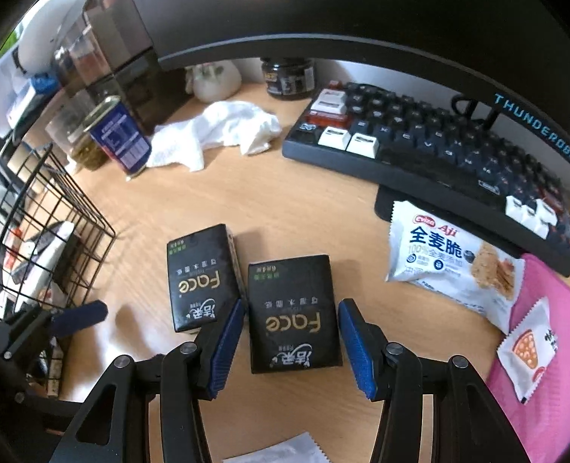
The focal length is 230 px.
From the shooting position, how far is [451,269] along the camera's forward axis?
103 mm

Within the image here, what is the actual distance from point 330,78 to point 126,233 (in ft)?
0.974

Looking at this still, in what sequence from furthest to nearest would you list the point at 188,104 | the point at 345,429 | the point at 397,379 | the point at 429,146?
the point at 188,104 > the point at 429,146 > the point at 345,429 > the point at 397,379

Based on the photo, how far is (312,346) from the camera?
4.11 inches

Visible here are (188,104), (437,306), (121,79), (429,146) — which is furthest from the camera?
(188,104)

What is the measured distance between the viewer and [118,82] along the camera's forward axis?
191mm

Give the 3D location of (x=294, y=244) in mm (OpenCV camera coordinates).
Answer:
(6, 9, 155)

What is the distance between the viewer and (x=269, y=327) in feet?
0.365

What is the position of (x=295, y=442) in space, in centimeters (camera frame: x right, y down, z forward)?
(0.6, 11.8, 9.2)

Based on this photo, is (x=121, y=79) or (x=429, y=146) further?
(x=121, y=79)

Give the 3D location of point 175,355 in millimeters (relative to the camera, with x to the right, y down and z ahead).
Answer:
(-40, 44, 68)

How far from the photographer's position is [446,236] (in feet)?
0.373

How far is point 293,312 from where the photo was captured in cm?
11.3

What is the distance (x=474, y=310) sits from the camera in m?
0.105

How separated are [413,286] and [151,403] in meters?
0.196

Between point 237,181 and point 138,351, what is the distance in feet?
0.522

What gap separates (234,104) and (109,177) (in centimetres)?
19.5

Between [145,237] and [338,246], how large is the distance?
0.529 feet

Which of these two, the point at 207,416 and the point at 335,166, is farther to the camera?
the point at 335,166

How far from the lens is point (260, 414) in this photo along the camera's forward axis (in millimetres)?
104

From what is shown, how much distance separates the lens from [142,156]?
0.221 metres

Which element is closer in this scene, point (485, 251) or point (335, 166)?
point (485, 251)

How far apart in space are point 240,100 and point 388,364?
31.4 centimetres
